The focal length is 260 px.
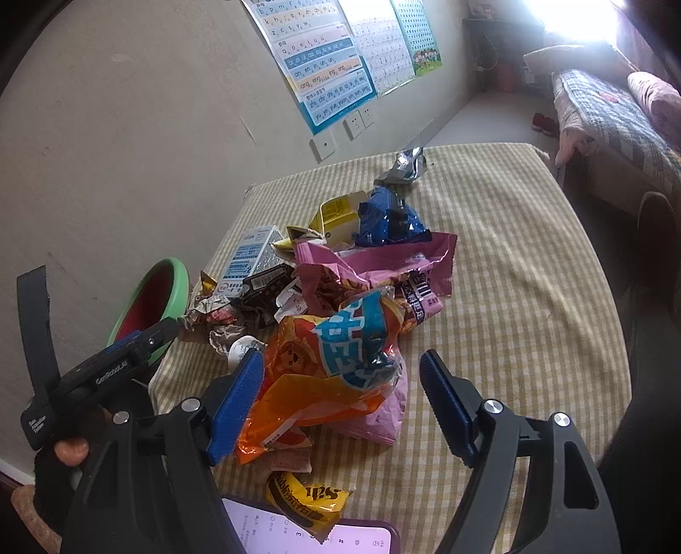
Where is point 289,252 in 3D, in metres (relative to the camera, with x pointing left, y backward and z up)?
(0.050, -0.251, 0.034)

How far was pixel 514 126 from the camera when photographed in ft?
3.633

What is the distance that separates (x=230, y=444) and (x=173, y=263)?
415 millimetres

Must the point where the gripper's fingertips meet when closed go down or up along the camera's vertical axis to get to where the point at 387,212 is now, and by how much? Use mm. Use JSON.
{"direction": "up", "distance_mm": 99}

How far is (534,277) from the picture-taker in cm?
19.4

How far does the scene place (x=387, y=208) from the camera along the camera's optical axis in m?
0.216

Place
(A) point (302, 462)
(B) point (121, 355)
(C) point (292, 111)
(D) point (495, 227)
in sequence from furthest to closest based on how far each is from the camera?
(C) point (292, 111), (D) point (495, 227), (A) point (302, 462), (B) point (121, 355)

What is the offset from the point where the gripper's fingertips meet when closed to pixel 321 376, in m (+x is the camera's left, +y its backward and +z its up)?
(0.012, -0.006, -0.011)

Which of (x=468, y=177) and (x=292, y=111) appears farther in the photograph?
(x=292, y=111)

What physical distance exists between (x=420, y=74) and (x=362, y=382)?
149.5 centimetres

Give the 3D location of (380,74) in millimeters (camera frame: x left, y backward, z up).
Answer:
(-166, -818, 891)

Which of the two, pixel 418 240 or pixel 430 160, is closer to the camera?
pixel 418 240

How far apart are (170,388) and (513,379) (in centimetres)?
37.6

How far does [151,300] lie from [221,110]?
0.497 m

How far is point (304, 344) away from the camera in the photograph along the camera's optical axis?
0.136 m

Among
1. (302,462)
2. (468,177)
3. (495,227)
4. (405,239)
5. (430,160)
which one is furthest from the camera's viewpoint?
(430,160)

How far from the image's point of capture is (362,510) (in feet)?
0.464

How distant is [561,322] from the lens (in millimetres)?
162

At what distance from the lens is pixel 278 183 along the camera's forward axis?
47.4cm

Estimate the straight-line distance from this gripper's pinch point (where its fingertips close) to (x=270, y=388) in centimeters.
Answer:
4.8

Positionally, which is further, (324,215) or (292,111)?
(292,111)

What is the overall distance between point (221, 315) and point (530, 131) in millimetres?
1752

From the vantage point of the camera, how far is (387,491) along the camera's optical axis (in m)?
0.146

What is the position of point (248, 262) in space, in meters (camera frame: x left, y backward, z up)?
(0.108, -0.293, 0.029)

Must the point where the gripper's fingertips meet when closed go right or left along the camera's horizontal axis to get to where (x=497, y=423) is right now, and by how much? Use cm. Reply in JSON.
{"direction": "right", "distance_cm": 4.3}

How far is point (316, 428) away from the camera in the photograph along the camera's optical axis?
194mm

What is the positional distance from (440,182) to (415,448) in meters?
0.313
